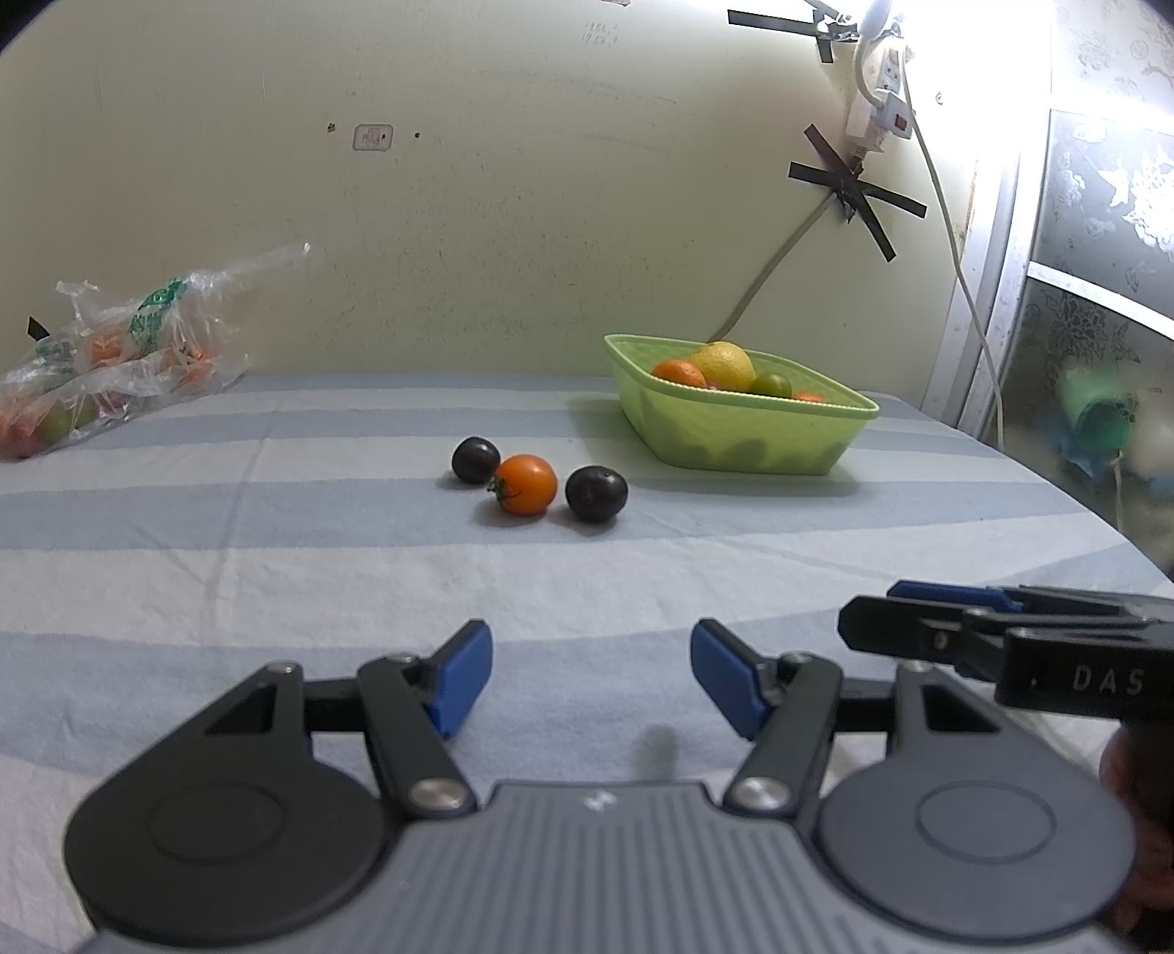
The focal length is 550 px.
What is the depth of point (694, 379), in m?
0.314
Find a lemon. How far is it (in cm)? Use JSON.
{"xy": [723, 362], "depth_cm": 35.9}
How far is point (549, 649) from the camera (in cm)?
18.4
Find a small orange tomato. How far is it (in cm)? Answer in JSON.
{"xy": [523, 485], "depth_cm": 24.9}
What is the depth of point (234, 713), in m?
0.070
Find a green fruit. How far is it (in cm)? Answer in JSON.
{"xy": [764, 382], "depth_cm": 36.1}
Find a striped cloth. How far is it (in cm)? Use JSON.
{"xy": [275, 518], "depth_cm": 22.5}
